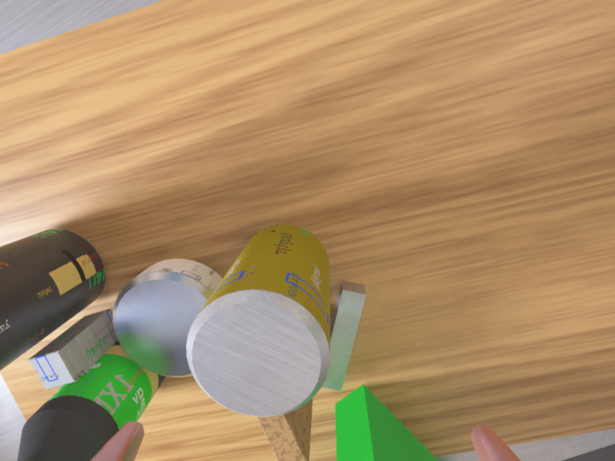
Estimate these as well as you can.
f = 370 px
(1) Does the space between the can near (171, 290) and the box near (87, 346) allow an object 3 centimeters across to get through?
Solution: No
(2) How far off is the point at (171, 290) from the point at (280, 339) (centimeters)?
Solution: 12
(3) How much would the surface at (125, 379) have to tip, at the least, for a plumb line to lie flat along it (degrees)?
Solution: 0
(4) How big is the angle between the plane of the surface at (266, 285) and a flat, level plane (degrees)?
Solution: 90
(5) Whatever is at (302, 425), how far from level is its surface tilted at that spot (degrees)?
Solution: 90
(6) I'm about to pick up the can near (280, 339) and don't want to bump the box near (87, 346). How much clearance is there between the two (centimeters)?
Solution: 12
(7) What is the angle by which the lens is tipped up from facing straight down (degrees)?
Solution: 16
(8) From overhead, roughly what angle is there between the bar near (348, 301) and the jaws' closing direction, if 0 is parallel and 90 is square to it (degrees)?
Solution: 79
